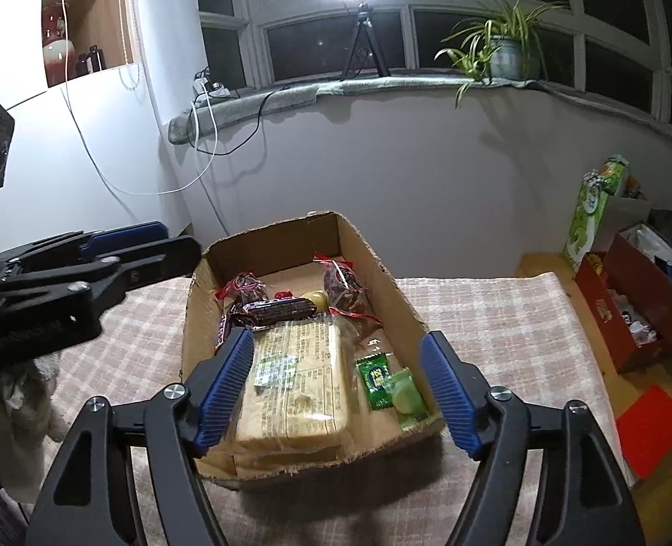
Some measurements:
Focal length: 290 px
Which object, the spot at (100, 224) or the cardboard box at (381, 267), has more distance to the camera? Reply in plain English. From the camera's viewpoint, the farther of the spot at (100, 224) and the cardboard box at (381, 267) is the spot at (100, 224).
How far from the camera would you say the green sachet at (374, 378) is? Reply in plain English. In this image, the depth of the green sachet at (374, 378) is roughly 21.9 cm.
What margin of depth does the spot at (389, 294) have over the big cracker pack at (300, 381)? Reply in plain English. The additional distance from the camera to the spot at (389, 294), beyond the big cracker pack at (300, 381), is 4.4 cm.
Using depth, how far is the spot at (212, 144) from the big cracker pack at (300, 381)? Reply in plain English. The big cracker pack at (300, 381) lies at a distance from the spot at (212, 144) of about 65.6 cm.
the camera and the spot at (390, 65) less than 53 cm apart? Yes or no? No.
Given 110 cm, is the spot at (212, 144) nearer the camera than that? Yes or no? Yes.
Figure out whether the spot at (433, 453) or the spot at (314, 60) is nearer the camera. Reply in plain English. Comparing the spot at (314, 60) and the spot at (433, 453), the smaller distance from the camera belongs to the spot at (433, 453).
